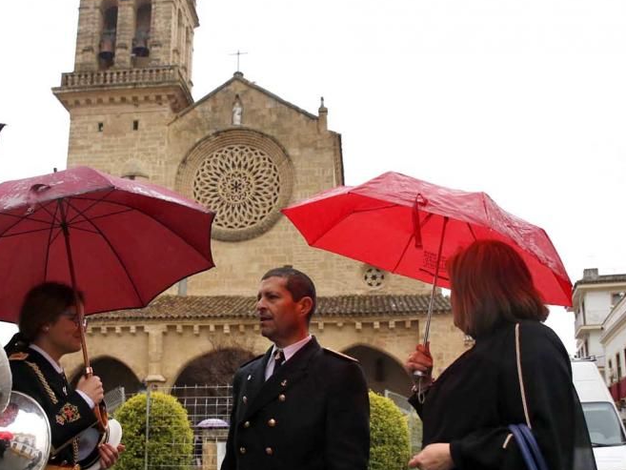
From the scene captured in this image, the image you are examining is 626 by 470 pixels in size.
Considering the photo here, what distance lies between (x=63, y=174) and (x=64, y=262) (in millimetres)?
834

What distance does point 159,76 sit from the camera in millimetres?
28309

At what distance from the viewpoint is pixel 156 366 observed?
75.2 ft

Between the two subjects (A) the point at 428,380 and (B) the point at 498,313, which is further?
(A) the point at 428,380

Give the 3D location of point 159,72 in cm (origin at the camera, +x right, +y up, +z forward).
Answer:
(-562, 591, 2843)

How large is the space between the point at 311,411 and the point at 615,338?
141ft

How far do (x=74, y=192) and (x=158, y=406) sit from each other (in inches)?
348

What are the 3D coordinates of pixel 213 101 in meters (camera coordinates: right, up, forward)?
(-3.60, 4.81, 28.18)

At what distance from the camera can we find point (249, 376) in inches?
137

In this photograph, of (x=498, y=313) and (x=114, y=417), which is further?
(x=114, y=417)

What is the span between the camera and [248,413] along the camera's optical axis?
3.22 meters

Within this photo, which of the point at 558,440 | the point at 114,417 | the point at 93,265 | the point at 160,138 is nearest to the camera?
the point at 558,440

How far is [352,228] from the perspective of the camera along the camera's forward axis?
442 cm

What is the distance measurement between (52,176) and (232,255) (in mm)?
23000

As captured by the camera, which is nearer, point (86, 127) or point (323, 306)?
point (323, 306)

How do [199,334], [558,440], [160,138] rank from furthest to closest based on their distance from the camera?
[160,138]
[199,334]
[558,440]

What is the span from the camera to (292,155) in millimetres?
27324

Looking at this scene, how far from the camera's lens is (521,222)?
3.80 meters

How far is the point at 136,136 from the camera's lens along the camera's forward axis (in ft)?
92.1

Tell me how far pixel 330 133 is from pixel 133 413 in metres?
17.5

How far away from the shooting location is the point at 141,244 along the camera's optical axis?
4.19 m

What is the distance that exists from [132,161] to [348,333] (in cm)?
1043

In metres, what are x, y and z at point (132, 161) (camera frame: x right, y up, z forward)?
(-6.46, 2.62, 27.64)
